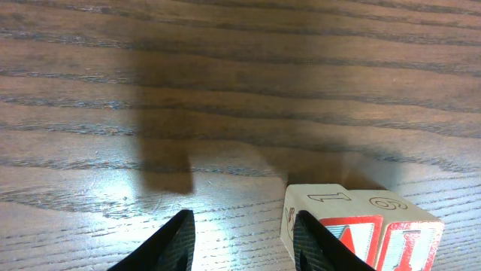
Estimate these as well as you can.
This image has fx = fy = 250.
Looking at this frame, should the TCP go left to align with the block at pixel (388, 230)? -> No.
